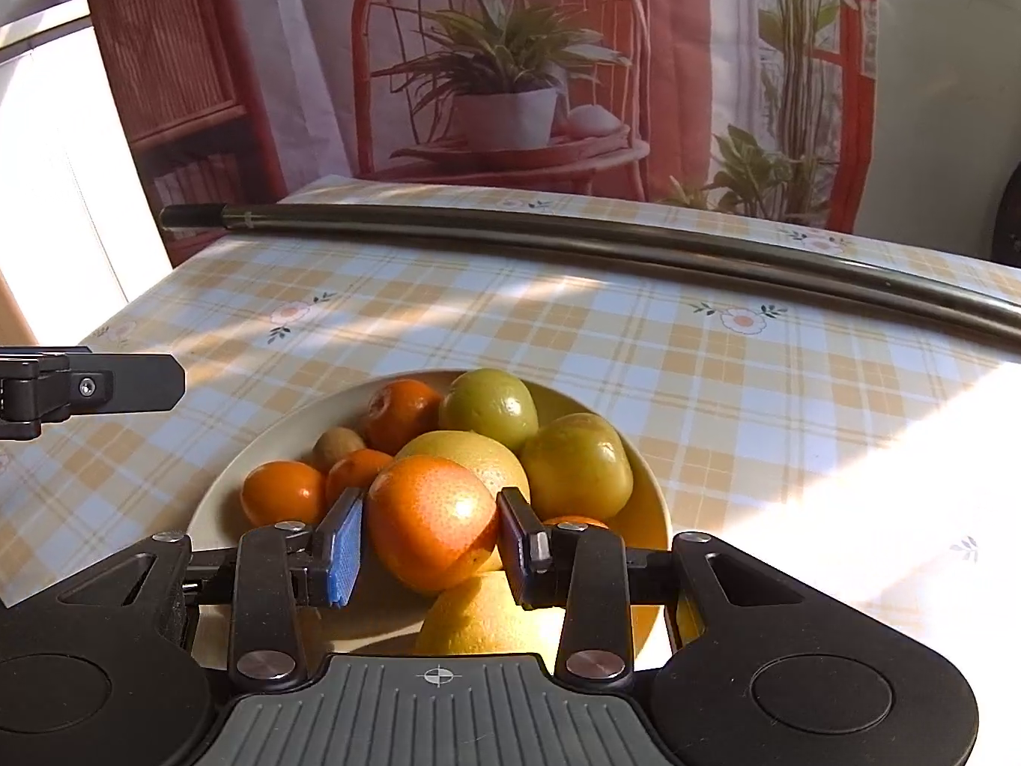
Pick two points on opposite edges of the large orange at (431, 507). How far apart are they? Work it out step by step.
Real size ~ 3.5 cm
Opposite edges: (431, 453), (431, 594)
Size in pixels = 594 - 453 = 141 px
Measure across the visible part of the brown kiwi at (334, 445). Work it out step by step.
Real size ~ 2.2 cm
Opposite edges: (315, 457), (356, 432)
Size in pixels = sqrt((356 - 315)**2 + (457 - 432)**2) = 48 px
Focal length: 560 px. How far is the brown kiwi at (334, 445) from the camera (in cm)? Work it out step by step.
Depth = focal length * real size / size in pixels = 560 * 2.2 / 48 = 25.7 cm
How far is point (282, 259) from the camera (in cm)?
49.2
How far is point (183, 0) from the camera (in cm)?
54.2
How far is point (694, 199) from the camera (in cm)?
80.5
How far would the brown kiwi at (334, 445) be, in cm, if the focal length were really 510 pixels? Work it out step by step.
Depth = focal length * real size / size in pixels = 510 * 2.2 / 48 = 23.4 cm
